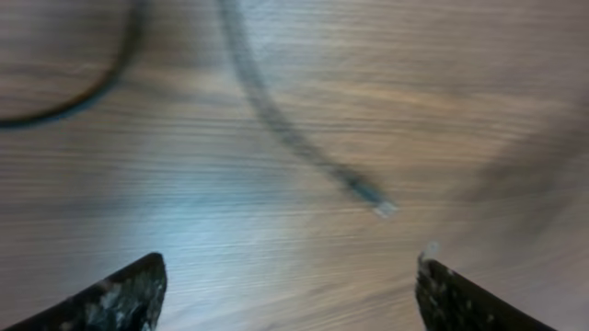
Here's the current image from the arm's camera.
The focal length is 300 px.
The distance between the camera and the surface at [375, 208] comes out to 229 mm.
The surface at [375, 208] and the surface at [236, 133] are 121 mm apart.
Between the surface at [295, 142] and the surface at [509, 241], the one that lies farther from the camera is the surface at [509, 241].
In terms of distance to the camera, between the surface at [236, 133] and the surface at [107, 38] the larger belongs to the surface at [236, 133].
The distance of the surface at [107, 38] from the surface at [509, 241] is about 372 mm.
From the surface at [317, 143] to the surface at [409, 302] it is 205 mm.
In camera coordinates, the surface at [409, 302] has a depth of 293 mm.
